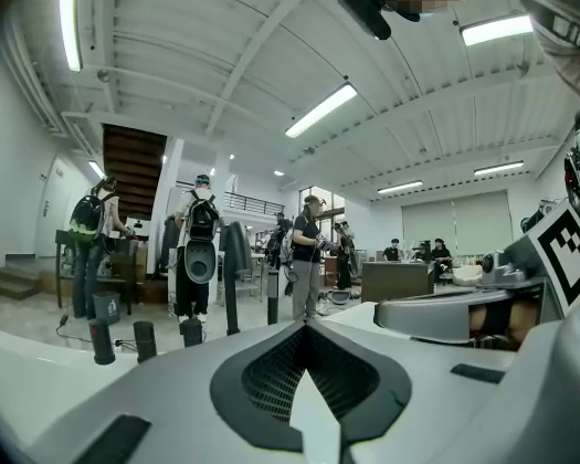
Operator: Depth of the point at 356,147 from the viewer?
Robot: about 276.6 cm
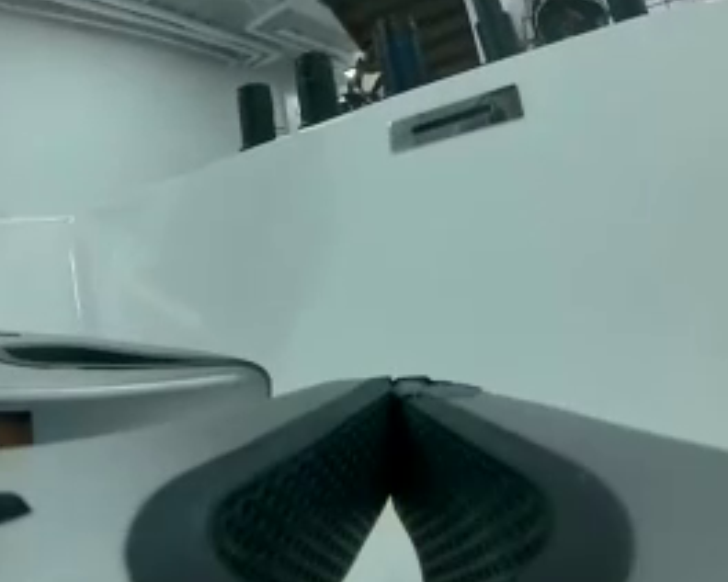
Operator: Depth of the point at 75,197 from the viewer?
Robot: about 269.6 cm
